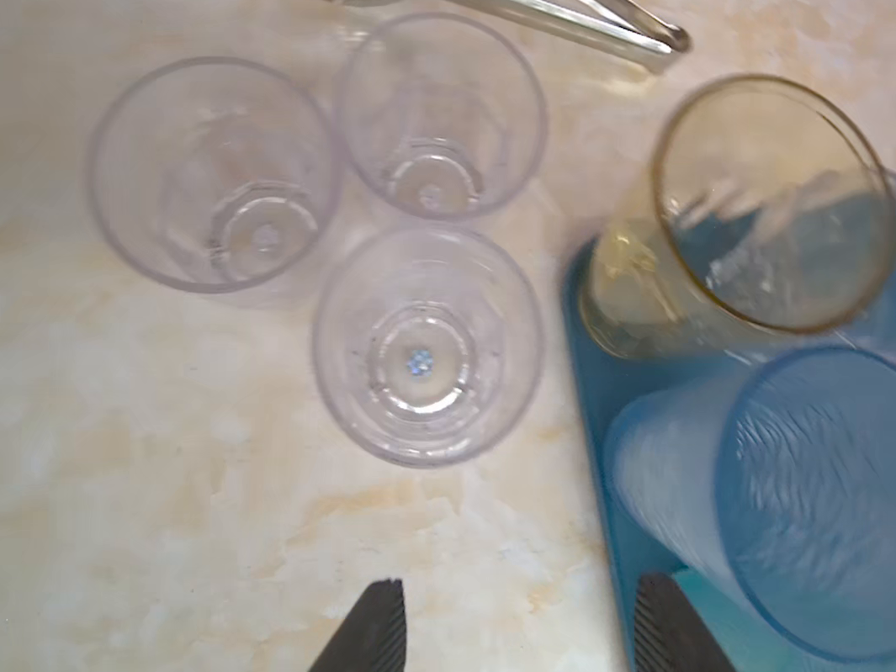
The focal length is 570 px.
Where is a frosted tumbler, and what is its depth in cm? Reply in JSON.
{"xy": [789, 472], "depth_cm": 16.6}
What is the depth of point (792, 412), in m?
0.168
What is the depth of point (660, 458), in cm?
21.0
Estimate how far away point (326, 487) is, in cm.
26.6
